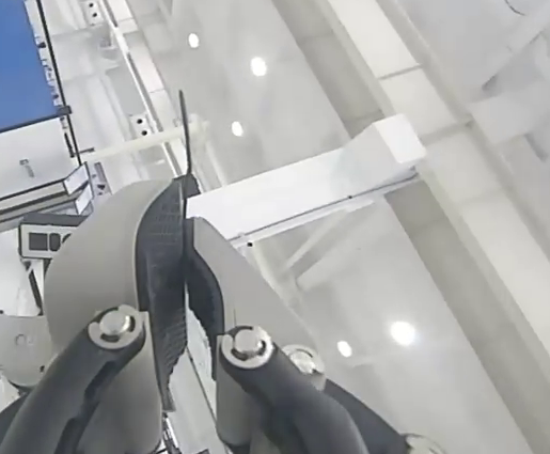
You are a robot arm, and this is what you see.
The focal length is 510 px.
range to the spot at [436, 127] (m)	3.5
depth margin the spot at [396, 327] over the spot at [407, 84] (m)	0.8
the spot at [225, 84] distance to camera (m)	5.1
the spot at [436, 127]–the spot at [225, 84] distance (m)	2.4
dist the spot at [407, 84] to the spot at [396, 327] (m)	2.0
